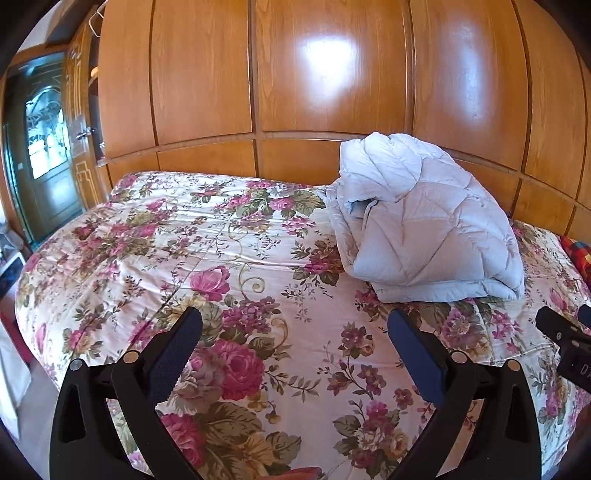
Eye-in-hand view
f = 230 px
- How much distance separates the camera from the point at column 173, row 140? (in inches)
= 24.0
- Is the separation between the point at column 443, row 232 and the camera under 4 inches?
= no
- How far is the point at column 347, row 62 from me, looking through this camera? (in inches)
= 15.6
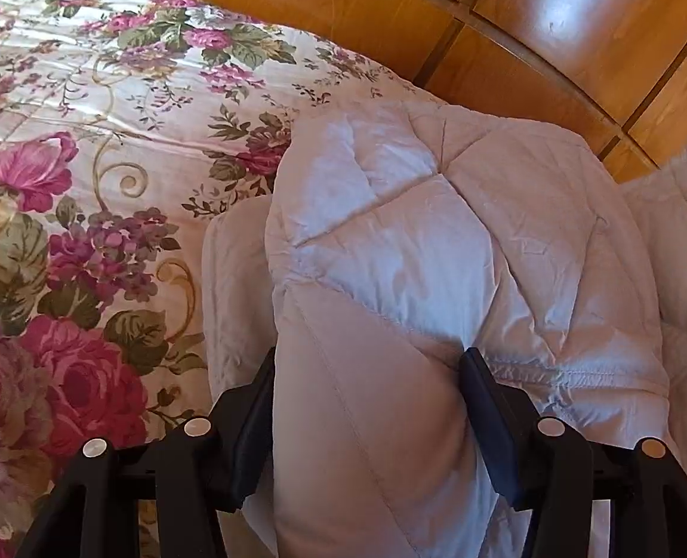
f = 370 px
- How much distance separates the camera from the point at column 363, row 297? (in inches)
= 4.3
- Is the separation between the point at column 146, row 92 and the camera under 4 inches?
= no
- How far is the point at column 548, row 464 from me, looking through this camera? (in inches)
= 2.4
